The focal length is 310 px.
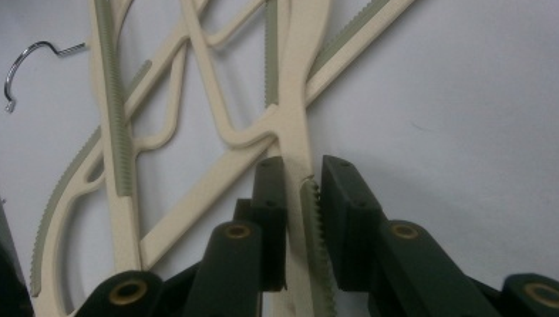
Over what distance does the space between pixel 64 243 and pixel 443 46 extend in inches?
7.40

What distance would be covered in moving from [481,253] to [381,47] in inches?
3.21

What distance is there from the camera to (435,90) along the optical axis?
0.112 metres

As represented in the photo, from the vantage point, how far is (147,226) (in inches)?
5.26

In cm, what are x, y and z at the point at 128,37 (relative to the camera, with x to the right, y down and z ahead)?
(-9.0, -7.2, 18.2)

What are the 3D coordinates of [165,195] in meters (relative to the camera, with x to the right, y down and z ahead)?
(-0.050, 0.016, 0.136)

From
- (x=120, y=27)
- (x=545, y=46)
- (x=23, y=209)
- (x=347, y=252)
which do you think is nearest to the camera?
(x=347, y=252)

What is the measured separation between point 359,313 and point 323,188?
35mm

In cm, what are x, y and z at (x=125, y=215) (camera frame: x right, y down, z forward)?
(-6.8, 2.5, 13.5)

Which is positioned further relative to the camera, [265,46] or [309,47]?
[265,46]

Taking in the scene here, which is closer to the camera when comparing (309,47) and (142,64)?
(309,47)

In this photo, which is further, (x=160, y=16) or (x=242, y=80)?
(x=160, y=16)

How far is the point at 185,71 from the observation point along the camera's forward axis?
0.157 metres

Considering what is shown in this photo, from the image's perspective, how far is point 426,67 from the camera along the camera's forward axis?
115 millimetres

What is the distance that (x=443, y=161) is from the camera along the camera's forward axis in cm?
10.3

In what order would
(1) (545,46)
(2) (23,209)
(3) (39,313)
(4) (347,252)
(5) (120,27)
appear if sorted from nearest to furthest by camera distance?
(4) (347,252), (1) (545,46), (3) (39,313), (2) (23,209), (5) (120,27)

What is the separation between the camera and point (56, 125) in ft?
0.588

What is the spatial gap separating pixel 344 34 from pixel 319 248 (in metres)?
0.085

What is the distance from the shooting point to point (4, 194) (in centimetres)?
17.5

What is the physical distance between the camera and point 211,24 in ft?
0.530

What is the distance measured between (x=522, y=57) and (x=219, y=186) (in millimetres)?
116

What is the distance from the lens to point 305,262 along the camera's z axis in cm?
8.4

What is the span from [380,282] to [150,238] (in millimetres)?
99
